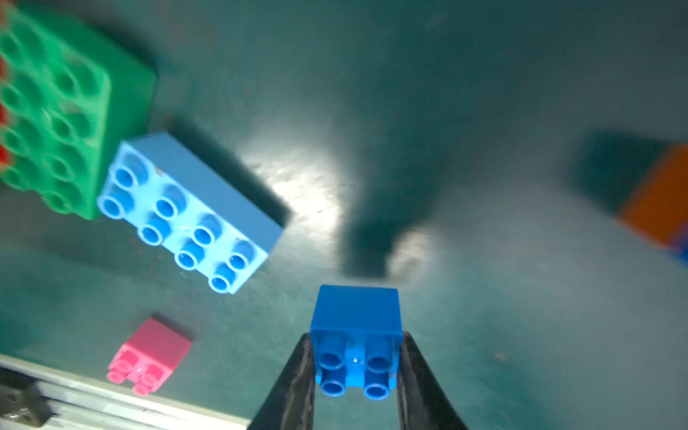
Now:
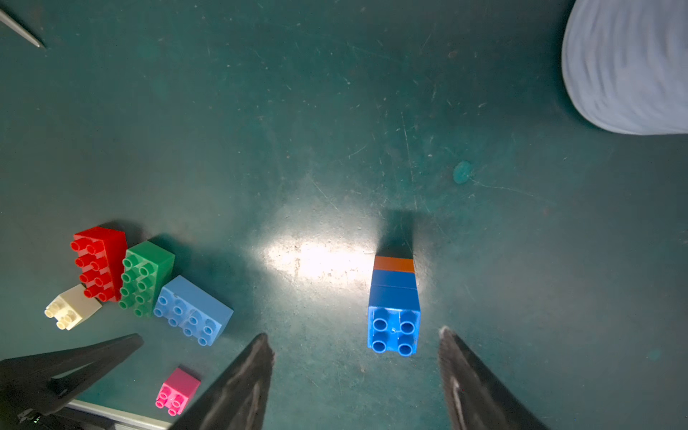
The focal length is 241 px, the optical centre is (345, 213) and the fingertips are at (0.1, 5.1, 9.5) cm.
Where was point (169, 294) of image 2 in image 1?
[144, 166]
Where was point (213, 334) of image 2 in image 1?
[246, 270]
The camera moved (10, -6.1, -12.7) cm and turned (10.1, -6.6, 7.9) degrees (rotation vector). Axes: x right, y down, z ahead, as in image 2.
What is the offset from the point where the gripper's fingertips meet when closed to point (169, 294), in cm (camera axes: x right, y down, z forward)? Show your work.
In image 1: (144, 166)
Lens distortion: small, but non-square pixels can throw off triangulation
Depth ~ 22.7 cm
Right of the camera ~ -16.6 cm
Down from the camera ~ 7.2 cm
From the fingertips = (right, down, depth) - fingertips = (-16.6, 7.2, 22.7) - (0.1, 5.1, 9.5) = (-16.7, 2.1, 13.2) cm
Would the fingertips close on that exact spot? no
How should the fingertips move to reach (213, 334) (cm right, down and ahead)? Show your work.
In image 1: (246, 270)
Lens distortion: small
Corrected for the turn = (246, 270) rotated by (-10.1, 6.6, -7.9) degrees = (284, 326)
Disparity in x = 284 - 213 = 71 px
Pixels from centre = 284 - 345 = -61 px
Depth = (focal length * move right - pixels from centre * move ahead) / disparity = (241 * 10 - (-61) * (-12.7)) / 71 = (2410 - 774.7) / 71 = 1635.3 / 71 = 23.0 cm
Right of the camera ~ -12.6 cm
Down from the camera ~ 10.8 cm
From the fingertips = (right, down, depth) - fingertips = (-12.6, 10.8, 23.0) - (0.1, 5.1, 9.5) = (-12.7, 5.7, 13.5) cm
Would the fingertips close on that exact spot? no
